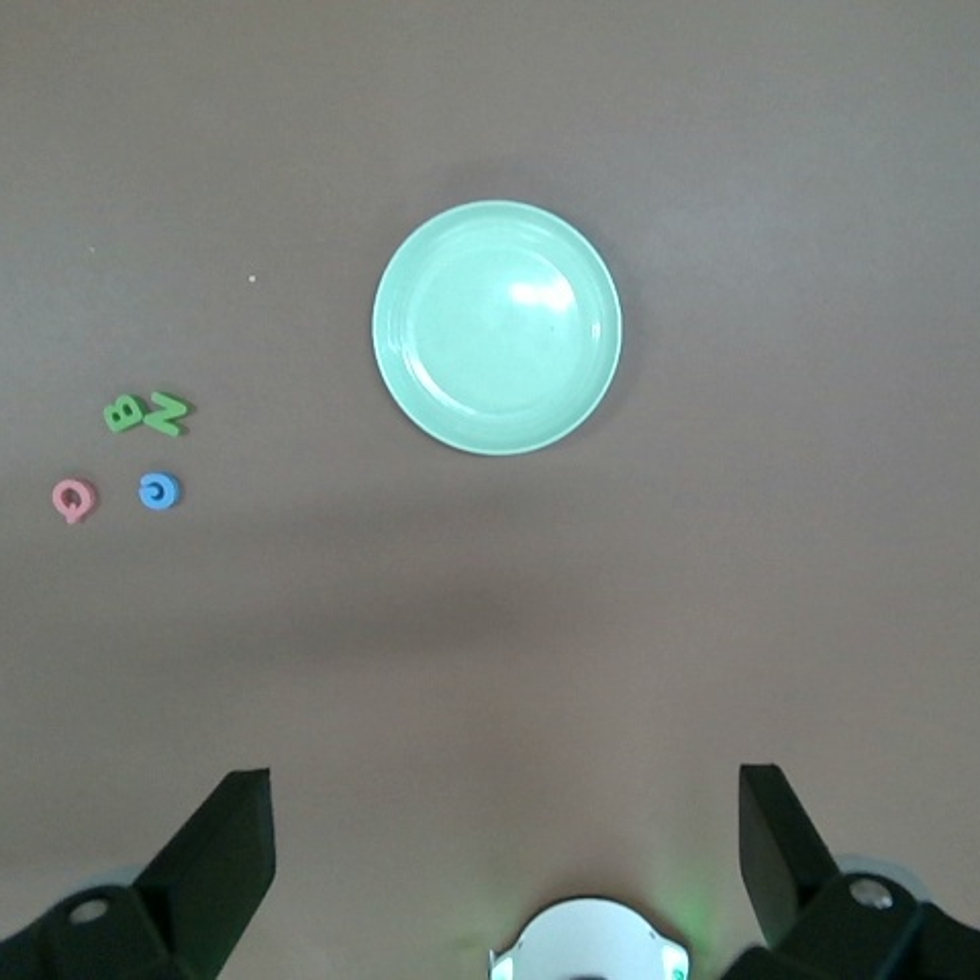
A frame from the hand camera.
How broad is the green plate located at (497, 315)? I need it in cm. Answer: 19.8 centimetres.
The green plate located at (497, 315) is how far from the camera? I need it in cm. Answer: 64.8 centimetres.
